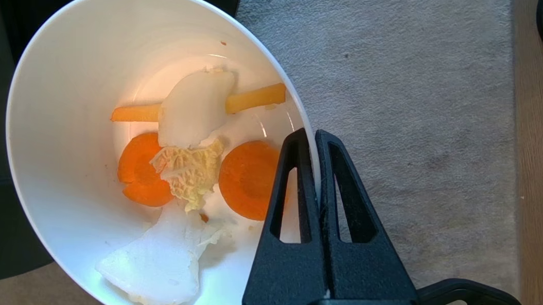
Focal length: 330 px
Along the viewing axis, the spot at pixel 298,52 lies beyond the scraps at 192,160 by 58.6 cm.
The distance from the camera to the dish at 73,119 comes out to 14.5 cm.
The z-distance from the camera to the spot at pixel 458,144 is 69.1 cm.
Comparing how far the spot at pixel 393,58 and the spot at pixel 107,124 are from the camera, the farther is the spot at pixel 393,58.
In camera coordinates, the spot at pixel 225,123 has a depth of 14.7 cm.
